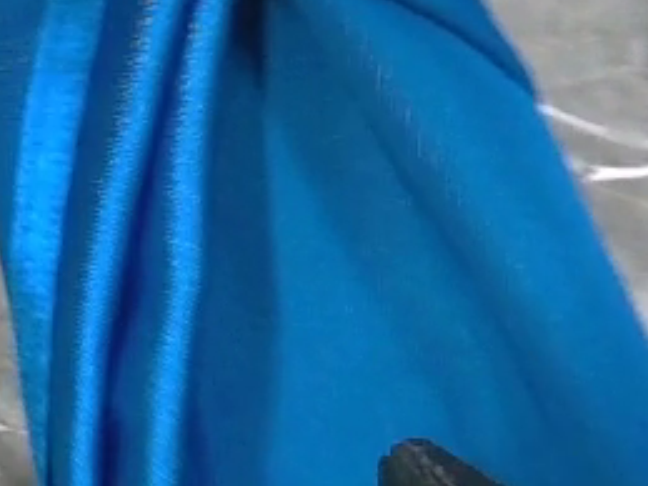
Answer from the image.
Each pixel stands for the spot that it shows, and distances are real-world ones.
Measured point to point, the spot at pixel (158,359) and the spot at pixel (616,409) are 7.0 centimeters apart.
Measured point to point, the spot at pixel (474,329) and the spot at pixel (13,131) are 8.1 centimeters apart.
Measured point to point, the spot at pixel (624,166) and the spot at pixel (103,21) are 9.4 centimeters apart.
